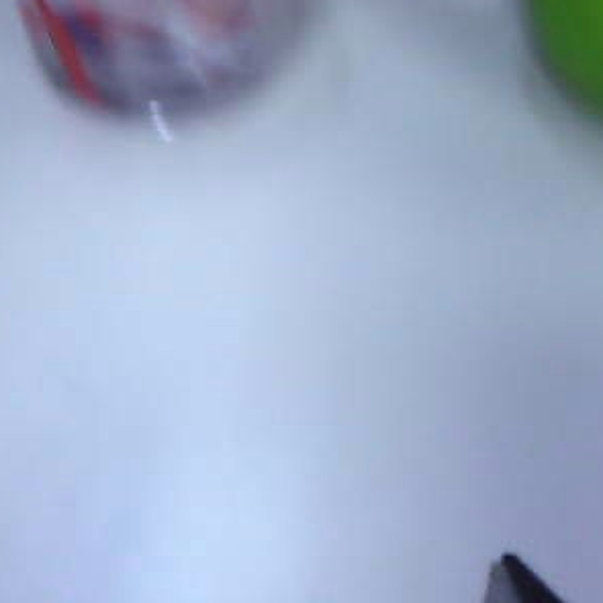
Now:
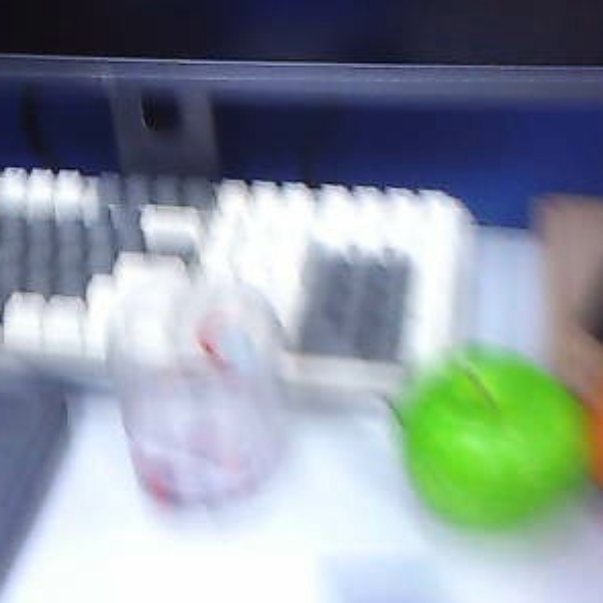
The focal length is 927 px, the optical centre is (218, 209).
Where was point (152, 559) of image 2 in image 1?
[63, 189]
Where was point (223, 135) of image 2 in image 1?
out of view
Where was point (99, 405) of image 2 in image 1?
out of view
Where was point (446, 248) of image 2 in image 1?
out of view
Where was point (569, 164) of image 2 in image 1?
out of view
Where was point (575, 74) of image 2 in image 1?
out of view
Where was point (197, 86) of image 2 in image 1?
out of view
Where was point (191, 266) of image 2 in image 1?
out of view
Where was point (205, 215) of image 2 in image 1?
out of view
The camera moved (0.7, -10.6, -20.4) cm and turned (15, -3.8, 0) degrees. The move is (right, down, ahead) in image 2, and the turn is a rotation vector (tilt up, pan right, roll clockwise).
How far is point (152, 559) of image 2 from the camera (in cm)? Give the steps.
Same point in image 1: (63, 189)
Lens distortion: small
With the camera's turn undone = (63, 189) rotated by (-15, 3.8, 0) degrees = (122, 435)
Shift in y = 435 - 559 = -124 px
Pixels from centre = 435 - 209 = 226 px
Depth = (focal length · move down - pixels from centre · move ahead) / shift = (927 · (-10.6) - 226 · (-20.4)) / (-124) = (-9826.2 - (-4610.4)) / (-124) = -5215.8 / (-124) = 42.1 cm
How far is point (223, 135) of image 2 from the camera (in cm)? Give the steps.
Same point in image 1: out of view, so can't triangulate
Estimated depth ≈ 60.7 cm
